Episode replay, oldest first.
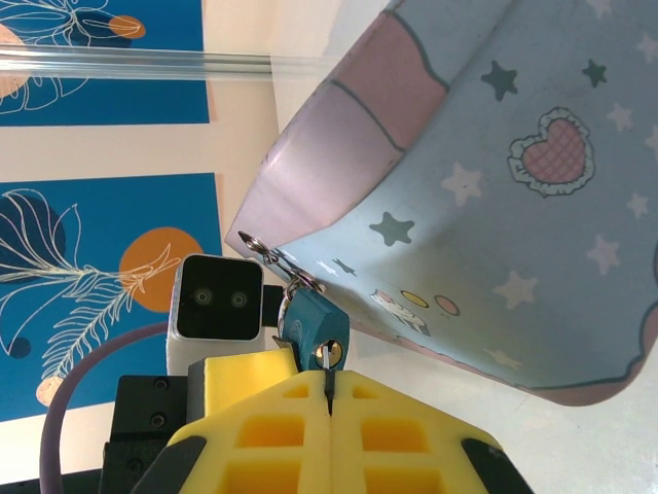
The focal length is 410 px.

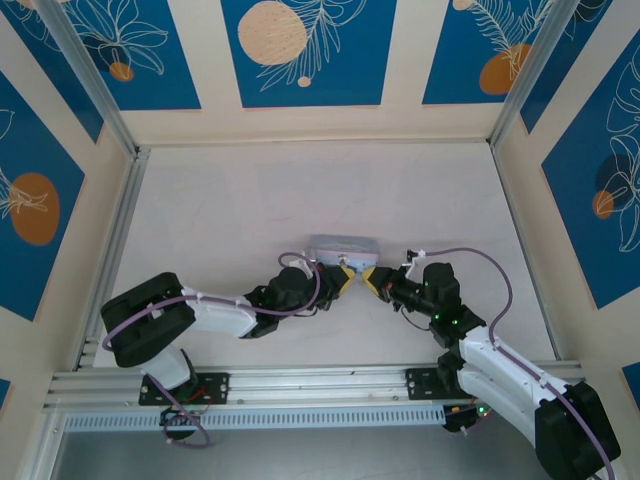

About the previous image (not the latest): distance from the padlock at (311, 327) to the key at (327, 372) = 3 cm
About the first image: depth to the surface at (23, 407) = 68 cm
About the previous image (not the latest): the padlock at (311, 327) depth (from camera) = 12 cm
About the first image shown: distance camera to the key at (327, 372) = 9 cm
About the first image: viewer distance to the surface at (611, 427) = 16 cm
